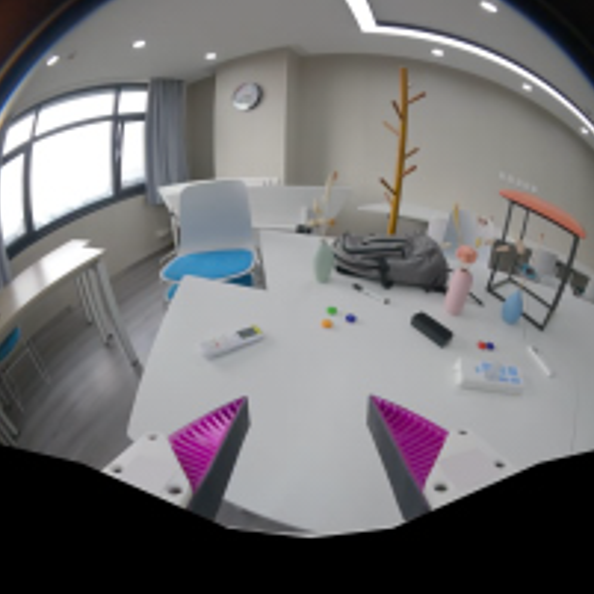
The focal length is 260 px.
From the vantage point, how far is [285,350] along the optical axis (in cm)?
62.1

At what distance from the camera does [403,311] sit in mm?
784

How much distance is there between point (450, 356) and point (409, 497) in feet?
2.135

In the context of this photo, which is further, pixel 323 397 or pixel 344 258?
pixel 344 258

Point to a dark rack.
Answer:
(530, 246)

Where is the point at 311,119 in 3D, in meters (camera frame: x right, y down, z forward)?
(0.141, -2.060, 2.479)

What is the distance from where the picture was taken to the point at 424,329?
0.671m

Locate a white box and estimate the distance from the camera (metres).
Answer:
(497, 367), 0.491 metres

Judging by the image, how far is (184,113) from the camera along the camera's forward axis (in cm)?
243.2

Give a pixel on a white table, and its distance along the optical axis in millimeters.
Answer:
[305, 388], 517 millimeters

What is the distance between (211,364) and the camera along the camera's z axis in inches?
22.30

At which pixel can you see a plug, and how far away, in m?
[240, 341], 0.615 m

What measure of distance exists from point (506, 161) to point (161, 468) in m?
3.354

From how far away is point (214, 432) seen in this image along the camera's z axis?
0.110 m

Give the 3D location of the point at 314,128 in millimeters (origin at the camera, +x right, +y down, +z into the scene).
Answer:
(178, -1953, 2527)

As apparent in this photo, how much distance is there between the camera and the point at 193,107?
2790 millimetres

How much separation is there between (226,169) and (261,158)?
494 millimetres

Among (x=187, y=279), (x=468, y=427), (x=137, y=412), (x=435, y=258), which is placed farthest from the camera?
(x=187, y=279)

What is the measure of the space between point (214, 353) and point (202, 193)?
100.5cm

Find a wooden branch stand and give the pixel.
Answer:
(403, 152)

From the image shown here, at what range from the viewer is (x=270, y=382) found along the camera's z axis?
1.742ft

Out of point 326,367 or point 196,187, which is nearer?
point 326,367

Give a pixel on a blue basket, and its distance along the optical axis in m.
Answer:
(211, 267), 1.154 m
